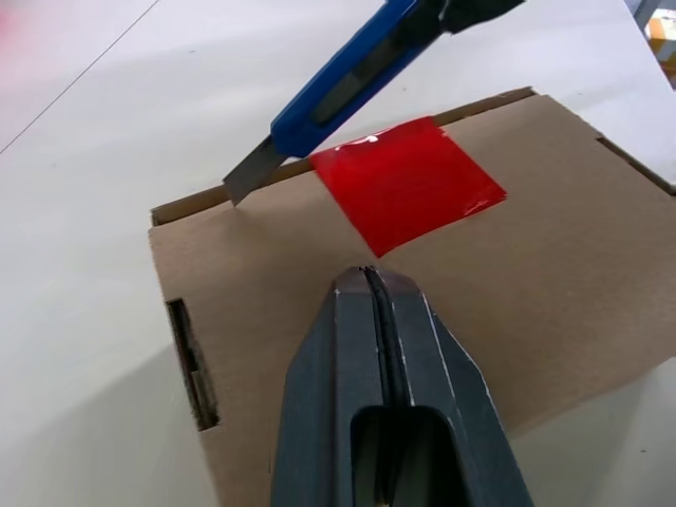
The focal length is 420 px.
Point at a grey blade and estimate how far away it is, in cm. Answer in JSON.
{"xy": [250, 172], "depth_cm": 12.9}
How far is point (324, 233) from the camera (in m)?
0.12
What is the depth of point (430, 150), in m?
0.15
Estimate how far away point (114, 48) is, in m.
0.33
